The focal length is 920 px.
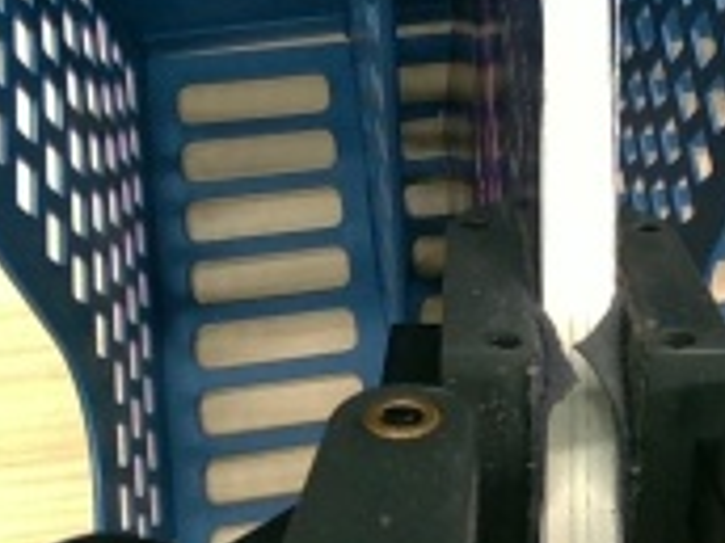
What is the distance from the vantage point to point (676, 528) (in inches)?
3.19

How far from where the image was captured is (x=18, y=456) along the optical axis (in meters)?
0.342

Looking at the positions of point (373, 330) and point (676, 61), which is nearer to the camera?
point (676, 61)

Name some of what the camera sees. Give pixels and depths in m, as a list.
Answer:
- magazine (566, 48): 0.090 m
- rack (107, 254): 0.279 m

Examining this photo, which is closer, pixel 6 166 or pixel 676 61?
pixel 6 166

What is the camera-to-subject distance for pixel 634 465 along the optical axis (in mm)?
81

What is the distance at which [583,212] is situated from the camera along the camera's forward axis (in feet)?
0.292

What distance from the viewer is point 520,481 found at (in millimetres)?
82

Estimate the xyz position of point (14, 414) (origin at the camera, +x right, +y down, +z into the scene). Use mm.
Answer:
(-122, 51, 345)

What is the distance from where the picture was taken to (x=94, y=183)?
0.909 feet

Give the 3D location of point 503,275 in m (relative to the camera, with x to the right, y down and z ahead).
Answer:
(0.015, 0.000, 0.094)

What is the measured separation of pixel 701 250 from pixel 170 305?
0.195 meters

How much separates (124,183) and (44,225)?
0.086 m

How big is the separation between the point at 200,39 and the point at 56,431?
15.6 centimetres

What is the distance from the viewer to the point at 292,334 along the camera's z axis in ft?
1.129

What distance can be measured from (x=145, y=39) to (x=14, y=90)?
0.507 ft

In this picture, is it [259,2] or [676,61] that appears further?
[259,2]

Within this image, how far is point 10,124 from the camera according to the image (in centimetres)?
21.1
